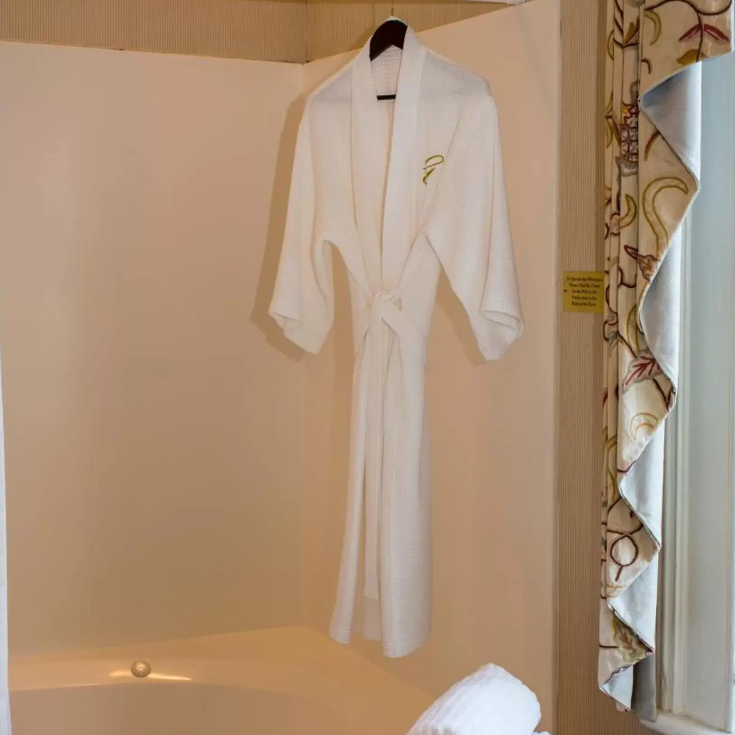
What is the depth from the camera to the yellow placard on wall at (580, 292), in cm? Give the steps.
Edges: (583, 270), (583, 313)
Actual size parallel to the image plane ≈ 8.2 cm
Size in the image = 313 − 270 = 43 px
Focal length ≈ 1140 px
Depth = focal length × actual size / size in the image = 1140 × 8.2 / 43 = 217.4 cm
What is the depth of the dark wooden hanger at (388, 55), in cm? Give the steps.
Edges: (392, 18), (378, 101)
Actual size parallel to the image plane ≈ 16.7 cm
Size in the image = √((392 − 378)² + (101 − 18)²) = 84 px
Depth = focal length × actual size / size in the image = 1140 × 16.7 / 84 = 226.6 cm
